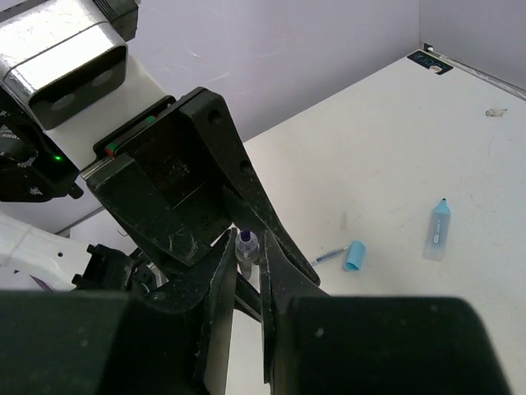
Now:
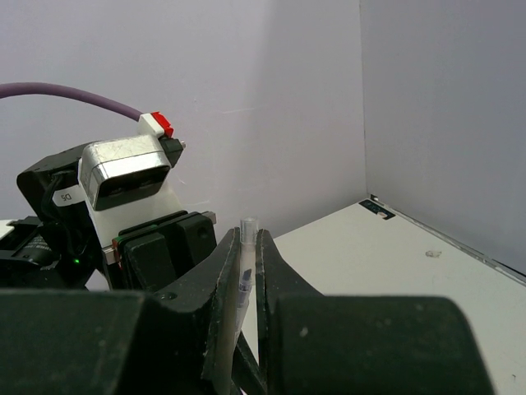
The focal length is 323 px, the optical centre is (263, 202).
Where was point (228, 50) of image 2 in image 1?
out of view
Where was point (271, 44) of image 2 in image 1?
out of view
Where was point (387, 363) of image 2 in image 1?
on the gripper
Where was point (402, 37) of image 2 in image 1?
out of view
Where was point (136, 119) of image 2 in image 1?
out of view
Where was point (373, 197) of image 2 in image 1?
[427, 46]
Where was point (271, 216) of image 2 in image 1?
[302, 84]
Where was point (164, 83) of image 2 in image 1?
out of view
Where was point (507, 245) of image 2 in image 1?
out of view
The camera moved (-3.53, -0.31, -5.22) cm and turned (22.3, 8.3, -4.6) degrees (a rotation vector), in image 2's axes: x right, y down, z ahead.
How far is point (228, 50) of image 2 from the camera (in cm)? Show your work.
Match in image 1: out of view, so can't triangulate
Depth ~ 64.8 cm
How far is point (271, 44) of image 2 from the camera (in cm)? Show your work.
Match in image 1: out of view, so can't triangulate
Depth ~ 67.6 cm
